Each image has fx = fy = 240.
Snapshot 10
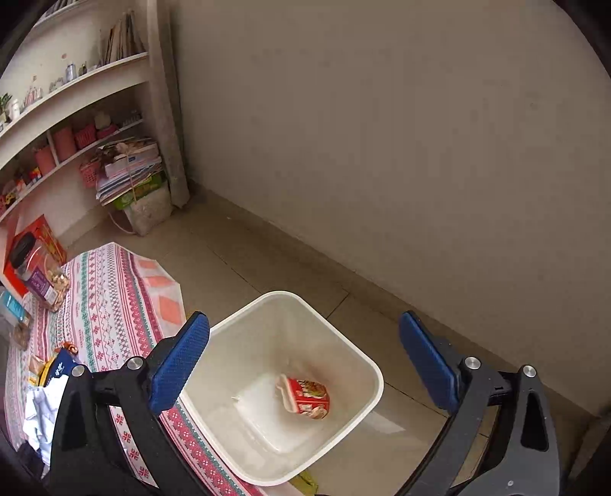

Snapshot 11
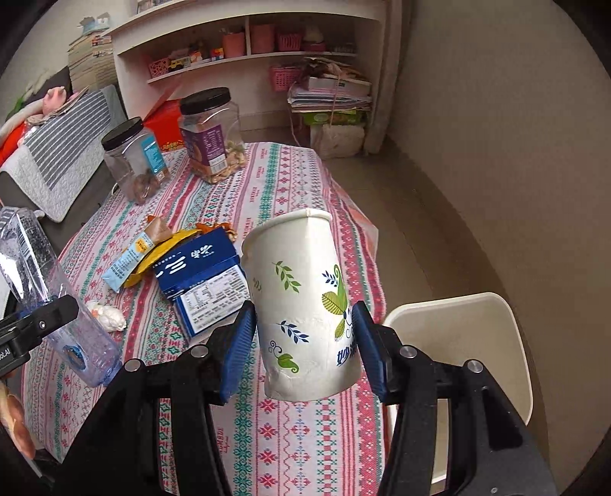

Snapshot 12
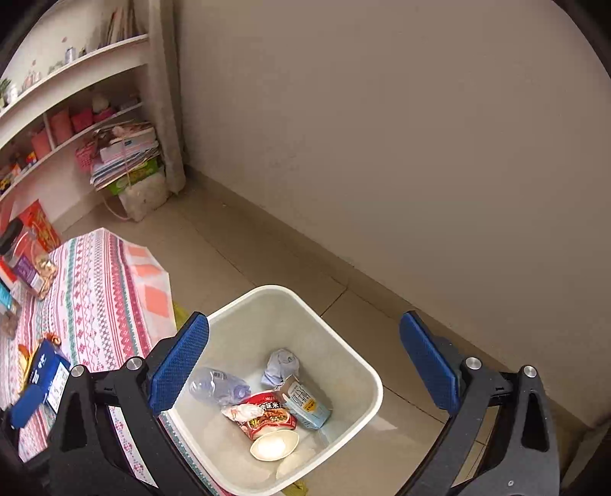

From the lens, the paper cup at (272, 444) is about 11.1 in away.
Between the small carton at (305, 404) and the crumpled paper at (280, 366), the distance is 3.6 in.
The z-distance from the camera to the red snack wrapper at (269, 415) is 13.7 in.
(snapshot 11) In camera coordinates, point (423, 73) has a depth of 23.2 in.
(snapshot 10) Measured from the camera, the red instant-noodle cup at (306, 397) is 15.5 in away.
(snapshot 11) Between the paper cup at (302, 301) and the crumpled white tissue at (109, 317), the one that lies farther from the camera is the crumpled white tissue.
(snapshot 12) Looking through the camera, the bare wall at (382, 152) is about 14.7 in away.
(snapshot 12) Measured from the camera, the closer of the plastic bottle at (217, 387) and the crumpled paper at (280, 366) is the plastic bottle.
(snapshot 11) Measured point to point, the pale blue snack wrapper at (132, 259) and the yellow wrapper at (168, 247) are 2.1 in apart.
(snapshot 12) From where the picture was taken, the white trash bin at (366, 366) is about 9.3 in away.
